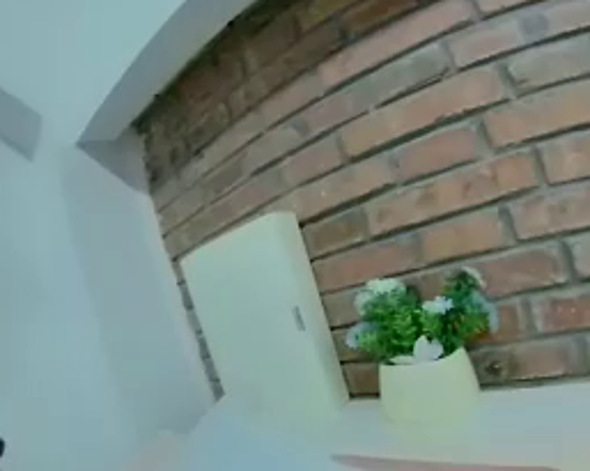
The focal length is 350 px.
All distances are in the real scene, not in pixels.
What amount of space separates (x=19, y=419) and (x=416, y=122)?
0.821 meters

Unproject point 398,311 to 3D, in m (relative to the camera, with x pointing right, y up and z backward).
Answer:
(0.122, -0.085, -0.393)

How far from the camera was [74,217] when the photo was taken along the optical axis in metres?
0.692

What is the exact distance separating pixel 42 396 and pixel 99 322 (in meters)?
0.184

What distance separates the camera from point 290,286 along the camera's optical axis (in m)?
0.508

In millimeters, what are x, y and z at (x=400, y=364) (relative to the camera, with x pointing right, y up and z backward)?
(127, -147, -380)

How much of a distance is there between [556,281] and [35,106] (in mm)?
1003

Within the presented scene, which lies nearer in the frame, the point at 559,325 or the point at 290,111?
the point at 559,325

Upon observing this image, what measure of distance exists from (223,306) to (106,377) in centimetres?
30.2

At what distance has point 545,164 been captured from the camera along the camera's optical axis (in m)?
0.374

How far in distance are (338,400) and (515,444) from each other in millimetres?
287

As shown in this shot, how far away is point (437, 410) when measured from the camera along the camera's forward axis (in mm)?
343

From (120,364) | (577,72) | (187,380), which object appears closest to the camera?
(577,72)

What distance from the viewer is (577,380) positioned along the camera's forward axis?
330 mm

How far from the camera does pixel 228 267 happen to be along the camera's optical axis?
573 millimetres

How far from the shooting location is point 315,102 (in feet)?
1.840

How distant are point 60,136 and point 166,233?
12.80 inches

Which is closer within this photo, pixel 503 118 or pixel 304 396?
pixel 503 118

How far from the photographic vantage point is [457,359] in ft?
1.179

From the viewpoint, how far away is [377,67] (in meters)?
0.501

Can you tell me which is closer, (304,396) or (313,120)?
(304,396)

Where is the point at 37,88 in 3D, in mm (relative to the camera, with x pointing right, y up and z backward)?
(-566, 367, -713)

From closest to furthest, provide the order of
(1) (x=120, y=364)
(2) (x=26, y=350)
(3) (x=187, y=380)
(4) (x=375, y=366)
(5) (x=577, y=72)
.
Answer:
1. (5) (x=577, y=72)
2. (4) (x=375, y=366)
3. (2) (x=26, y=350)
4. (1) (x=120, y=364)
5. (3) (x=187, y=380)
